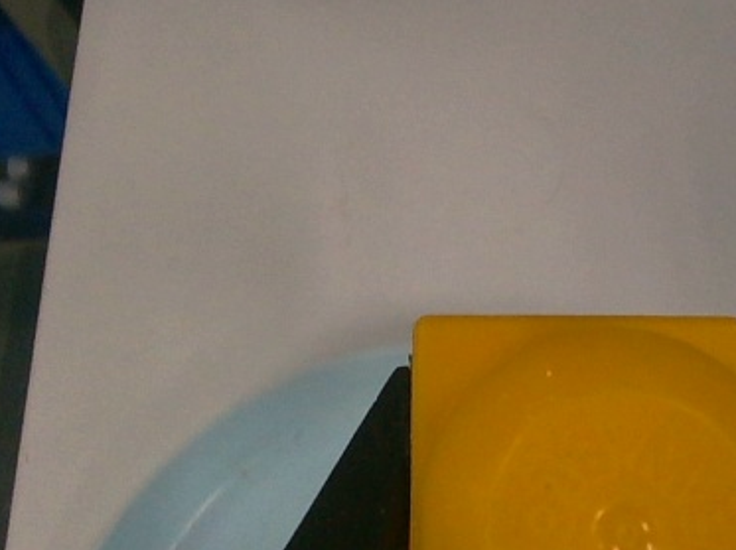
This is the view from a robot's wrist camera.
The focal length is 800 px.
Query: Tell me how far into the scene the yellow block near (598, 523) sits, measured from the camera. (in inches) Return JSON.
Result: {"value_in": 2.4}
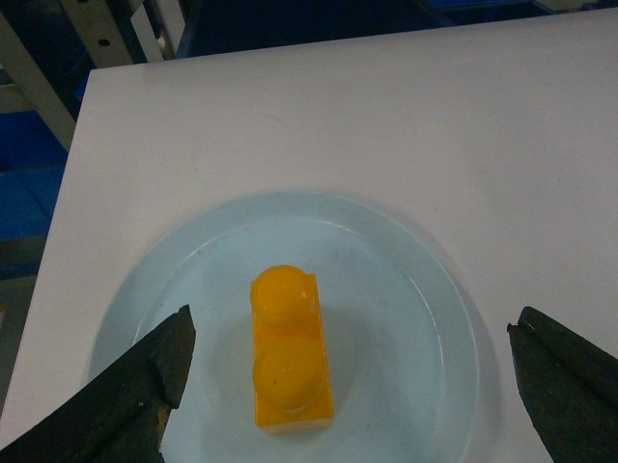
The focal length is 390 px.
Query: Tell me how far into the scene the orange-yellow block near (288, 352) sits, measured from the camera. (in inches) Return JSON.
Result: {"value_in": 5.6}
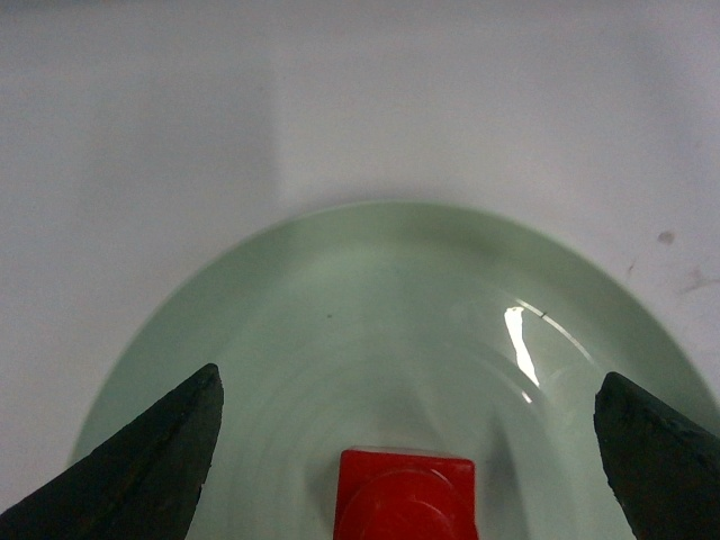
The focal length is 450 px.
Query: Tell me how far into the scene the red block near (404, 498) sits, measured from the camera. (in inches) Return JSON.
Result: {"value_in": 3.8}
